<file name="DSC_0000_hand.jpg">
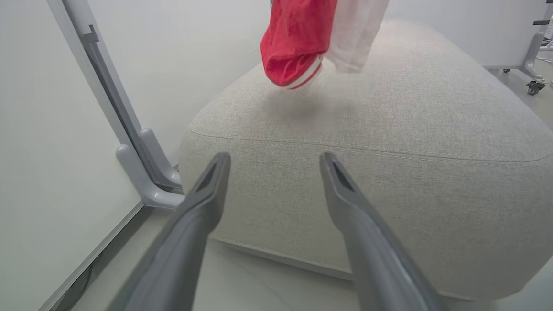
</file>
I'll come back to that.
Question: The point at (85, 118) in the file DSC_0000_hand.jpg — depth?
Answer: 483 mm

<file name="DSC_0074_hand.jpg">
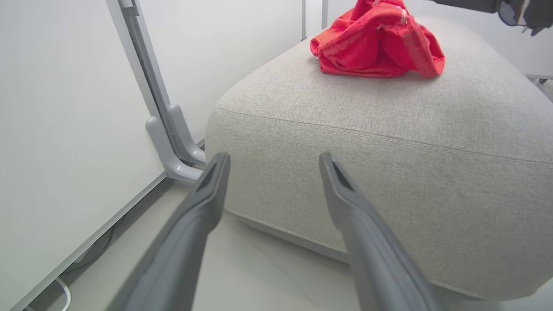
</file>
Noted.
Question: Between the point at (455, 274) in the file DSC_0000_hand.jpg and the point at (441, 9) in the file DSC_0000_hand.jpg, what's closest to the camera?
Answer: the point at (455, 274) in the file DSC_0000_hand.jpg

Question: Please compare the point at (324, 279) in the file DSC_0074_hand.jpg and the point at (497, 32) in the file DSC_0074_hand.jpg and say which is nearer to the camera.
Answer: the point at (324, 279) in the file DSC_0074_hand.jpg

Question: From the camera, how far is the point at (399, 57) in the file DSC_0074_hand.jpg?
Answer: 315 mm

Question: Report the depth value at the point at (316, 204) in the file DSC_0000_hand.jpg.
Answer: 315 mm

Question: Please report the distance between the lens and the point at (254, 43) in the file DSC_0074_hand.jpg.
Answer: 958 mm

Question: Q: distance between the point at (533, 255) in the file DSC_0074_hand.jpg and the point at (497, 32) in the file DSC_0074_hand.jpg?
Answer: 1276 mm

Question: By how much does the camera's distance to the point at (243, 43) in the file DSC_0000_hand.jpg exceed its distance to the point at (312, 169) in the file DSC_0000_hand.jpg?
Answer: 763 mm

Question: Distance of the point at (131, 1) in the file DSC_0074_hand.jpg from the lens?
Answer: 484 mm

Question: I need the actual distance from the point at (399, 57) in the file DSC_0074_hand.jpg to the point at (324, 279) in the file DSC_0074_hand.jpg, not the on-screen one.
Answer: 434 mm

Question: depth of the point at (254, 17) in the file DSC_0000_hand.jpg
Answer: 1130 mm

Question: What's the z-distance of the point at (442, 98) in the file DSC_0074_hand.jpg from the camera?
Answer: 295 mm

